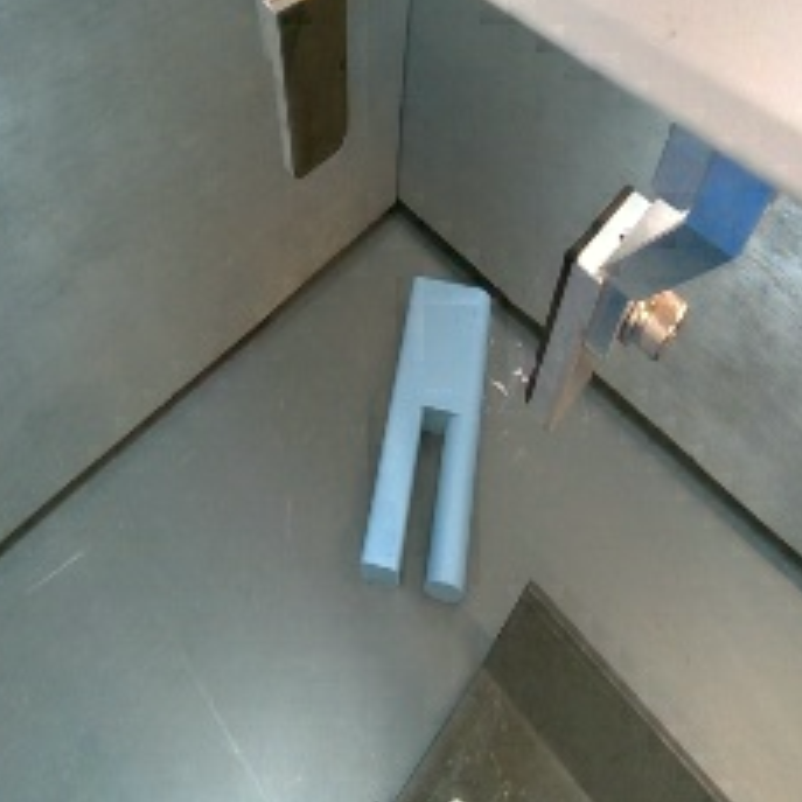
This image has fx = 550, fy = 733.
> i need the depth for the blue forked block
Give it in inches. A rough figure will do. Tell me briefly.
Depth: 13 inches.
